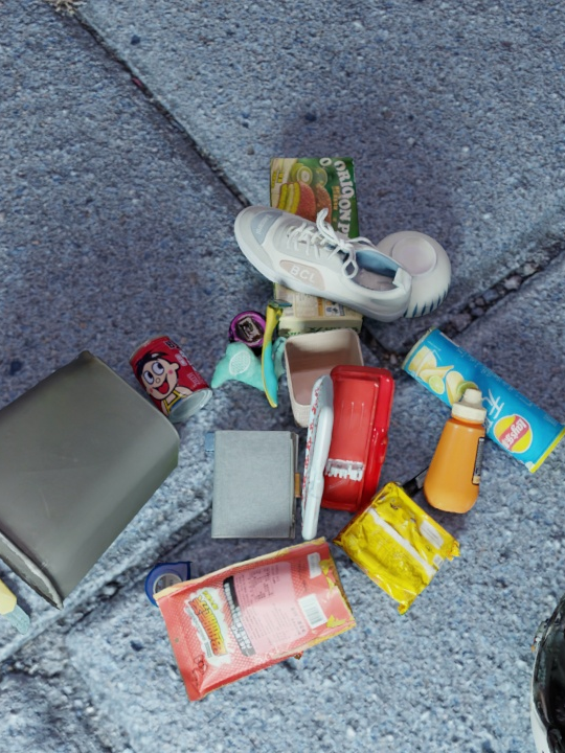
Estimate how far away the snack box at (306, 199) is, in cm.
126.3
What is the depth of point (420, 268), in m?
1.225
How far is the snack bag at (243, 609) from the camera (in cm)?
107.7
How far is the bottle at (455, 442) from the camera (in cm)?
115.3
